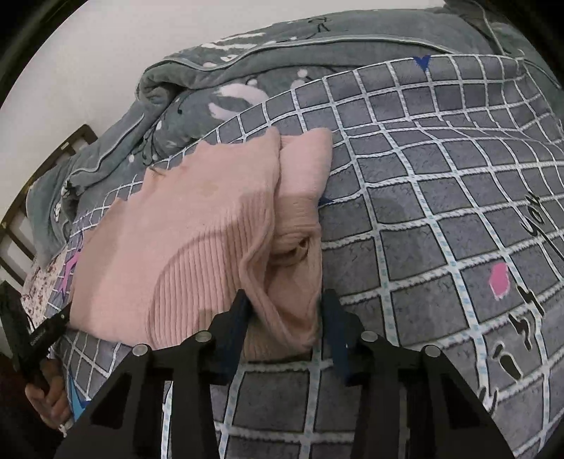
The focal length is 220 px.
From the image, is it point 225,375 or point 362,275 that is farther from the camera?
point 362,275

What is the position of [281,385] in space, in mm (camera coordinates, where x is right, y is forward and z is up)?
(-2, 88, -69)

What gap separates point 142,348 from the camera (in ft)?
0.208

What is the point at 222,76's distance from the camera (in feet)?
0.865

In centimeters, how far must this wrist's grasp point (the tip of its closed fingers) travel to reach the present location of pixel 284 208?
5.7

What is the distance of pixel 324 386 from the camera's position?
8.0 cm

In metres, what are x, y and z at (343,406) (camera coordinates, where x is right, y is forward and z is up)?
(0.024, 0.071, -0.070)

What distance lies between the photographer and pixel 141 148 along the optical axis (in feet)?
1.133

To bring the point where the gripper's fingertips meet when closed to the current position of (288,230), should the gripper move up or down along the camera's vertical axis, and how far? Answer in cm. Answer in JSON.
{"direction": "up", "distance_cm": 4.3}

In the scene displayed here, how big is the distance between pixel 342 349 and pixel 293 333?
32 mm

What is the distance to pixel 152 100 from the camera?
0.296m

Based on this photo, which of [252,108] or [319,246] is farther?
[252,108]

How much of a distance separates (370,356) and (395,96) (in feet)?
0.850

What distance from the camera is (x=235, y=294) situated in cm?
10.9

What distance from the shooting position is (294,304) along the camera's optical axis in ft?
0.356

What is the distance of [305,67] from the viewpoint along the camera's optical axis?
0.756ft

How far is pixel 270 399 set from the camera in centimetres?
8.5

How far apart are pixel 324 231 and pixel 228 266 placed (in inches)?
2.61

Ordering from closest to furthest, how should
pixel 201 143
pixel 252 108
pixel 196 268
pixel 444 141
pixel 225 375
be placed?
pixel 225 375
pixel 196 268
pixel 444 141
pixel 252 108
pixel 201 143

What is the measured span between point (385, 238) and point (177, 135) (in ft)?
1.187

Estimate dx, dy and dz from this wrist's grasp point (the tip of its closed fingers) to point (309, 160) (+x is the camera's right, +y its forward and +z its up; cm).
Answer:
(1.7, 3.0, 9.8)

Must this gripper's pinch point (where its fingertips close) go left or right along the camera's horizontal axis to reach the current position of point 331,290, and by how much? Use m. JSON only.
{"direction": "right", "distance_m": 0.022}

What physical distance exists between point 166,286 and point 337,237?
110mm

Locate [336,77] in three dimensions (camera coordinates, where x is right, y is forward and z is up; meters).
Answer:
(0.061, 0.204, 0.196)

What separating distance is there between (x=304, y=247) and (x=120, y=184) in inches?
17.34

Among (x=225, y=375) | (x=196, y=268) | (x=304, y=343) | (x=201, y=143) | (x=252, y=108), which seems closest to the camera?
(x=225, y=375)

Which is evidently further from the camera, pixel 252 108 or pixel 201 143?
pixel 201 143
